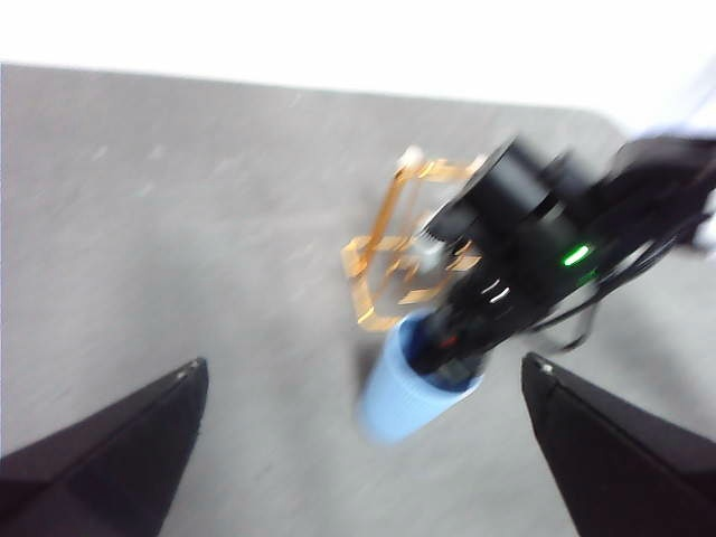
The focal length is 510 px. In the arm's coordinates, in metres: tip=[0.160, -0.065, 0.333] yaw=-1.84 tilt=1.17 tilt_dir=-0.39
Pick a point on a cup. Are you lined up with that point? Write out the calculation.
Cup: pixel (404, 393)
Going straight down, the gripper lands: below the image
Error right in the image ≈ 0.089 m
Error up in the image ≈ 0.132 m
Image right, in the arm's axes = (cos(yaw), sin(yaw)) = (cos(-1.84), sin(-1.84)) = (-0.266, -0.964)
Image up, in the arm's axes = (-sin(yaw), cos(yaw)) = (0.964, -0.266)
Move = error right × image right + error up × image up = 0.089 × (-0.266, -0.964) + 0.132 × (0.964, -0.266) = (0.104, -0.121) m
Goal = tip + move = (0.160, -0.065) + (0.104, -0.121) = (0.264, -0.186) m
Distance to move = √(0.104² + (-0.121)²) = 0.160 m
Lined up (within 0.02 m)? 0.160 ≥ 0.02, so no
